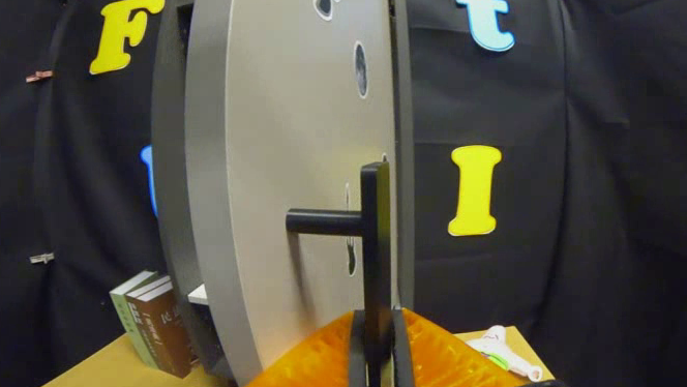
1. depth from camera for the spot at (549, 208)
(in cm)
92.2cm
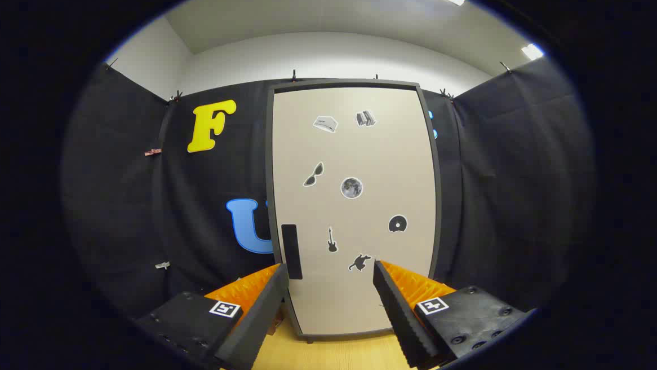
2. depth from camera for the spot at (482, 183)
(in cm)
78.2cm
